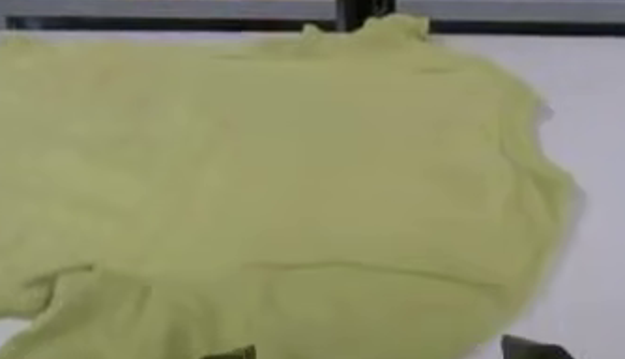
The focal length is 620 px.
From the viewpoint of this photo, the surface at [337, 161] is 41 centimetres away.
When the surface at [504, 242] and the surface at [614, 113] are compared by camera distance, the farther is the surface at [614, 113].
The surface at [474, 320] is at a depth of 27 centimetres.
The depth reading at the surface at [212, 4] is 118 centimetres.
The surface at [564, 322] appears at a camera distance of 26 centimetres.
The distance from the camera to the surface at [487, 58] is 56 centimetres.
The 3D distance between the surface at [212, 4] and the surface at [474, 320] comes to 102 centimetres.
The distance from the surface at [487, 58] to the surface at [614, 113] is 14 centimetres.
